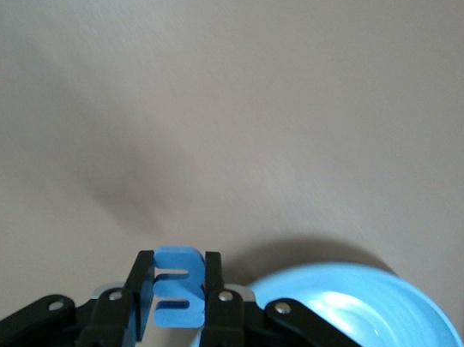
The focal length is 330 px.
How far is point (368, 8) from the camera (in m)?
0.22
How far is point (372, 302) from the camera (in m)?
0.23
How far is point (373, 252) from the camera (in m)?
0.23
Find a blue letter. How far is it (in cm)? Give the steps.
Pixel: (178, 290)
Endpoints: (178, 247), (178, 327)
Size in the image = 327 - 247 = 80 px
Real size ≈ 3.7 cm
Distance = focal length × real size / size in the image = 330 × 3.7 / 80 = 15.3 cm
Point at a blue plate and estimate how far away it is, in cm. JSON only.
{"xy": [369, 315], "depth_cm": 23.4}
